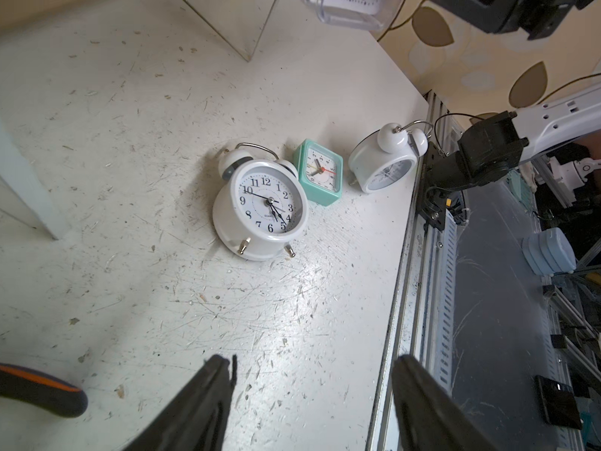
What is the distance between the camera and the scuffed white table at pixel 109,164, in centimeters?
About 20.9cm
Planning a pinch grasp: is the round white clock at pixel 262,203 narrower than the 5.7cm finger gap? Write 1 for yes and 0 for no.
0
